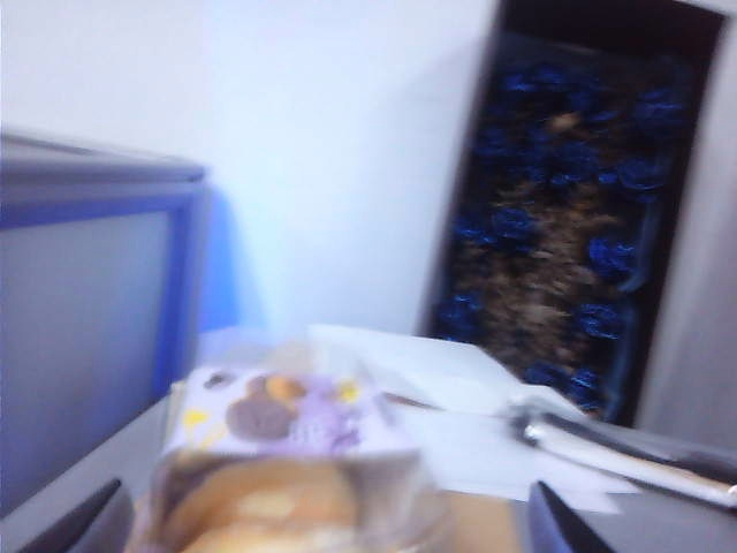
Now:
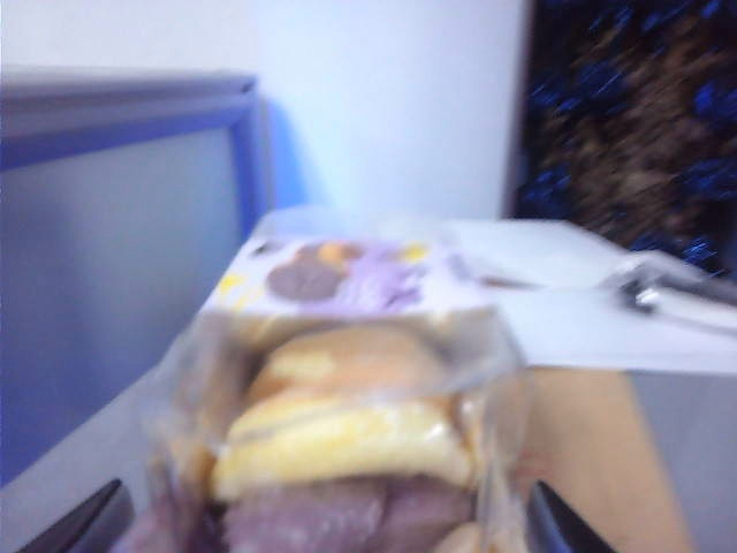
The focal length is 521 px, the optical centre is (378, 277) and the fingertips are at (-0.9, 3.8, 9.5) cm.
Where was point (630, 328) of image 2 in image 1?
[518, 459]
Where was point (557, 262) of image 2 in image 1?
[462, 385]
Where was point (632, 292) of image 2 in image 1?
[521, 425]
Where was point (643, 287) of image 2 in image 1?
[530, 422]
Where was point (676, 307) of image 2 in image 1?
[556, 443]
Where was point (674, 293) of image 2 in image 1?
[555, 430]
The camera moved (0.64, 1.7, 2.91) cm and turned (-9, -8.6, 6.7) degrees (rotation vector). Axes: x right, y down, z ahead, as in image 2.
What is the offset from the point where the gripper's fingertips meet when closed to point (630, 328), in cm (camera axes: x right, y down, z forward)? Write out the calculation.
Same point in image 1: (518, 459)
Lens distortion: small
With the camera's turn undone = (518, 459) rotated by (9, 8.6, -6.7) degrees = (615, 357)
Disparity in y = 357 - 328 = 29 px
Pixels from centre = 357 - 277 = 80 px
Depth = (focal length * move down - pixels from centre * move ahead) / disparity = (521 * 1.7 - 80 * 2.91) / 29 = (885.7 - 232.8) / 29 = 652.9 / 29 = 22.5 cm
Right of the camera = (x - centre x) * depth / focal length = (630 - 378) * 22.5 / 521 = 10.9 cm
Down from the camera = (y - centre y) * depth / focal length = (328 - 277) * 22.5 / 521 = 2.2 cm
From the fingertips = (right, down, depth) - fingertips = (10.9, 2.2, 22.5) - (-0.9, 3.8, 9.5) = (11.8, -1.6, 13.0) cm
Between the fingers? no
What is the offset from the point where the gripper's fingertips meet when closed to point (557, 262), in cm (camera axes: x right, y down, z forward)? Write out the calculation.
Same point in image 1: (462, 385)
Lens distortion: small
With the camera's turn undone = (462, 385) rotated by (9, 8.6, -6.7) degrees = (550, 289)
Disparity in y = 289 - 262 = 27 px
Pixels from centre = 289 - 277 = 12 px
Depth = (focal length * move down - pixels from centre * move ahead) / disparity = (521 * 1.7 - 12 * 2.91) / 27 = (885.7 - 34.92) / 27 = 850.78 / 27 = 31.5 cm
Right of the camera = (x - centre x) * depth / focal length = (557 - 378) * 31.5 / 521 = 10.8 cm
Down from the camera = (y - centre y) * depth / focal length = (262 - 277) * 31.5 / 521 = -0.9 cm
From the fingertips = (right, down, depth) - fingertips = (10.8, -0.9, 31.5) - (-0.9, 3.8, 9.5) = (11.7, -4.7, 22.0) cm
Between the fingers? no
